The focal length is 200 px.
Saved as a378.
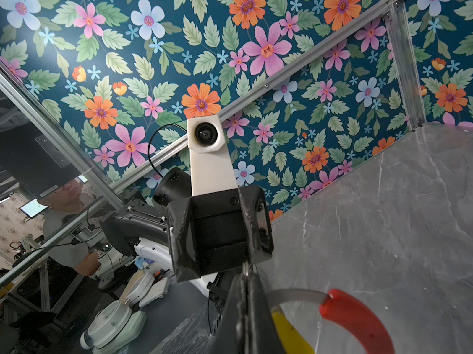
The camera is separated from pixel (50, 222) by 43 inches.
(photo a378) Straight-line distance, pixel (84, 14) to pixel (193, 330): 32 inches.
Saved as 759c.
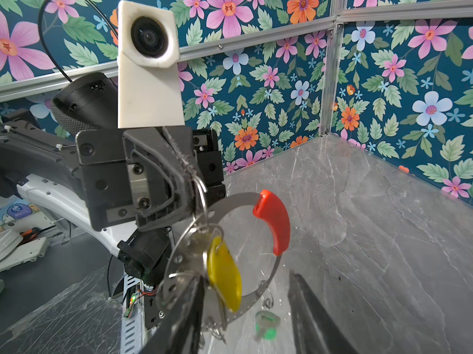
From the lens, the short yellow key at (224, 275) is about 4 inches away.
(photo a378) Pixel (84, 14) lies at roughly 20 inches from the camera.
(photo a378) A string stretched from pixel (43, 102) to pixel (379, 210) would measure 37 inches.
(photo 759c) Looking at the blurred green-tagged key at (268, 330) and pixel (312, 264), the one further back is pixel (312, 264).
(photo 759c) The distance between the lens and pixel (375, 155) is 27 inches.
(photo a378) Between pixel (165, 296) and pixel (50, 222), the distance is 32 inches.
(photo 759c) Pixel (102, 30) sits 19 inches from the camera.
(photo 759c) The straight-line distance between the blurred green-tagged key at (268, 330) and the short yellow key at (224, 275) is 14 inches.
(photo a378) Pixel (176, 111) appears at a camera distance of 24 inches.
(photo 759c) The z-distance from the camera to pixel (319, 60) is 29 inches.
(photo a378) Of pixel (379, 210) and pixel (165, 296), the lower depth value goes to pixel (379, 210).
